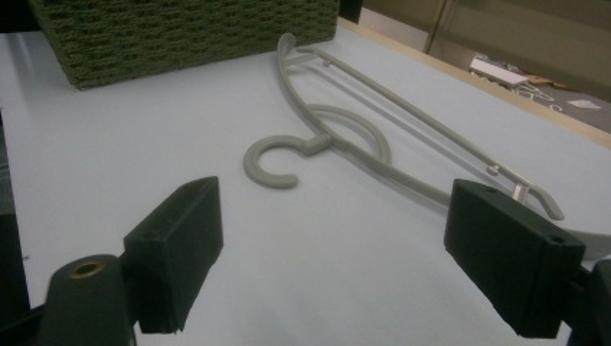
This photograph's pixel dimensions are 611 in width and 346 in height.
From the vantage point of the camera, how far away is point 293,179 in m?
0.255

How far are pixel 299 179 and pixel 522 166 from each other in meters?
0.219

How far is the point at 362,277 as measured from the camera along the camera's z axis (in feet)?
0.655

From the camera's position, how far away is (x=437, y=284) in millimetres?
200

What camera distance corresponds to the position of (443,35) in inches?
64.29

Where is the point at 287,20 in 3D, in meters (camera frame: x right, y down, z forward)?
(-0.025, -0.217, 0.446)

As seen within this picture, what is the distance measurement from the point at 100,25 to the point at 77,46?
32 millimetres

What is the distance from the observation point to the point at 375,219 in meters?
0.237

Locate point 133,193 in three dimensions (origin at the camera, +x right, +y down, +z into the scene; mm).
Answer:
(-129, 16, 235)

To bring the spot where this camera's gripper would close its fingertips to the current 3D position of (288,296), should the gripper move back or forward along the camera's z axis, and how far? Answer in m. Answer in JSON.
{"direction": "forward", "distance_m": 0.074}

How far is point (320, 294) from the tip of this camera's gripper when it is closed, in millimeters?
102

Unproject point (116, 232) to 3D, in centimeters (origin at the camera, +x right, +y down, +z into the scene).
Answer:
(-12.7, 4.0, 20.9)

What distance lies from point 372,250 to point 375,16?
2.078 metres

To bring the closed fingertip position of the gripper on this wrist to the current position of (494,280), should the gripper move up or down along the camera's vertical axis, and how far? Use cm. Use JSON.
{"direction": "down", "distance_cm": 2.1}

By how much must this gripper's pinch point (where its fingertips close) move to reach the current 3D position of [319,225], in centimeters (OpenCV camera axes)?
(0.2, 3.2, 11.6)

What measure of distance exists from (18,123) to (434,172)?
383 millimetres

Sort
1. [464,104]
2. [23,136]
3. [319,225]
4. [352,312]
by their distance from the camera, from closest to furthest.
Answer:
[352,312] < [319,225] < [23,136] < [464,104]

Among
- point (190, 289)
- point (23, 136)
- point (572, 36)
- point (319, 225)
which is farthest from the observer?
point (572, 36)

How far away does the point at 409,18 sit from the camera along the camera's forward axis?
1749 millimetres

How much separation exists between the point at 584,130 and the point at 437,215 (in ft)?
1.030

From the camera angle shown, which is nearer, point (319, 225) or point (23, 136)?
point (319, 225)

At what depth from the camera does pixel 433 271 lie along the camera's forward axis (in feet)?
0.679

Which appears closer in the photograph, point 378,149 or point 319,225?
point 319,225

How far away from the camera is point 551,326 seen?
0.232 ft

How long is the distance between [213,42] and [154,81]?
0.090m

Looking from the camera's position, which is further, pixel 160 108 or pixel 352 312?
pixel 160 108

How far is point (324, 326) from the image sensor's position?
0.175 m
